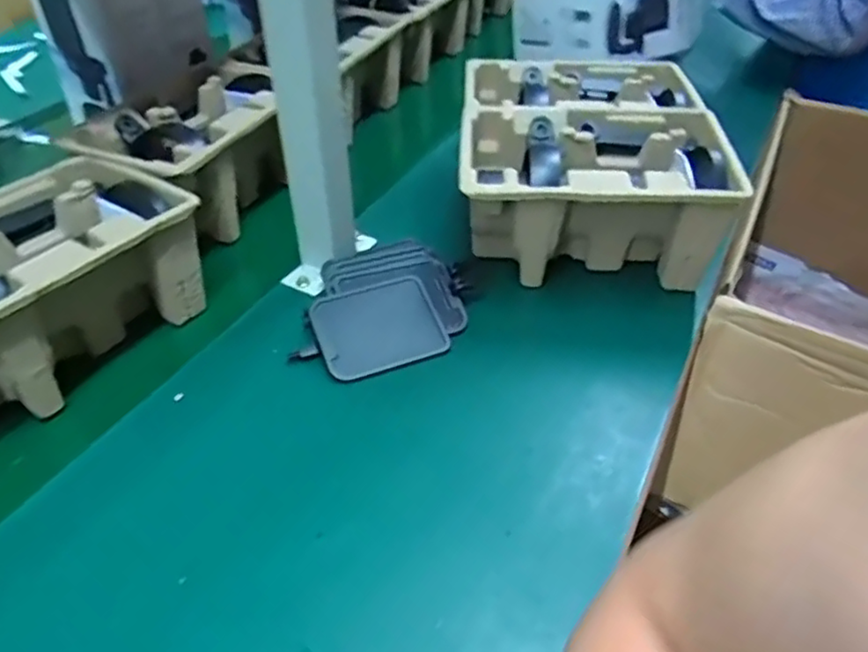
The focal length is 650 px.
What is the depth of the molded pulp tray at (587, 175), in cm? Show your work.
Opposite edges: (458, 186), (752, 186)
Real size ≈ 28.6 cm
Apparent size = 752 - 458 = 294 px
Depth = focal length * real size / apparent size = 650 * 28.6 / 294 = 63.2 cm
